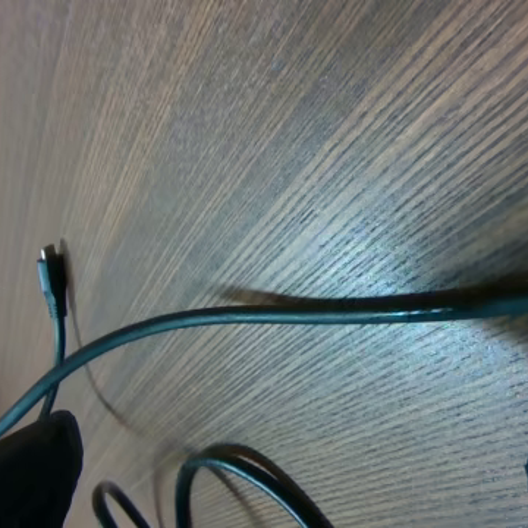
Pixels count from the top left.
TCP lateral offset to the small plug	16 cm left
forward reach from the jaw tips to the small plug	18 cm
